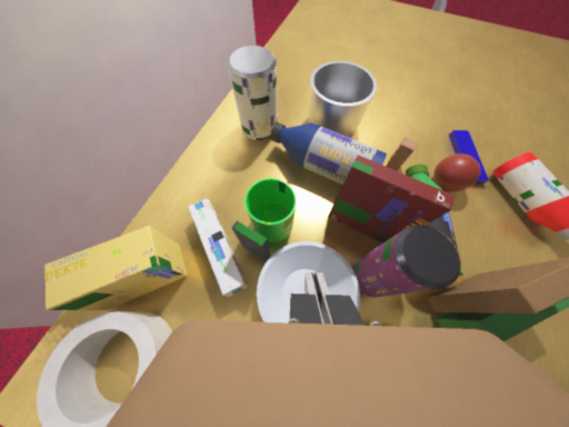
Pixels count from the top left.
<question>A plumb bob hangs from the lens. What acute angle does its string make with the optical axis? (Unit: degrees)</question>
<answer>24</answer>
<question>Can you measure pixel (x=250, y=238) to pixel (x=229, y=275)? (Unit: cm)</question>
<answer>6.6</answer>
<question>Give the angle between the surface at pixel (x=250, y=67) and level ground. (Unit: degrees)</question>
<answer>1</answer>
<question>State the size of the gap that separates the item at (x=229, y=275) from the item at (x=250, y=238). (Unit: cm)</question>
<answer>1.5</answer>
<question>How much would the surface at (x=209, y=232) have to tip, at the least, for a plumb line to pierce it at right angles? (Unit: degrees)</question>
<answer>0</answer>
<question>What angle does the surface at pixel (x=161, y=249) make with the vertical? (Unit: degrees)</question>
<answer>0</answer>
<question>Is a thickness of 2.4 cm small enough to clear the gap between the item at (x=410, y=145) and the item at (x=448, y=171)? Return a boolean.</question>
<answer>True</answer>
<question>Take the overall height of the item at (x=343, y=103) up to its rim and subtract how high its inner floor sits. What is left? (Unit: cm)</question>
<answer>7.3</answer>
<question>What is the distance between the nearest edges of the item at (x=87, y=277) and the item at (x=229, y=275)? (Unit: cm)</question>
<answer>3.6</answer>
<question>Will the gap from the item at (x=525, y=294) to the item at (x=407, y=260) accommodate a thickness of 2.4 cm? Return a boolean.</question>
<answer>True</answer>
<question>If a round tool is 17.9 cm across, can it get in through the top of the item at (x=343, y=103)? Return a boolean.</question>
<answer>False</answer>
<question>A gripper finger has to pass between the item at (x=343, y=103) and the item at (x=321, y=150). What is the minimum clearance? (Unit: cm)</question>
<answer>1.6</answer>
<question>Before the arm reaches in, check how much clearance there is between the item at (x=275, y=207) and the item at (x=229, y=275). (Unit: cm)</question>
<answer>3.9</answer>
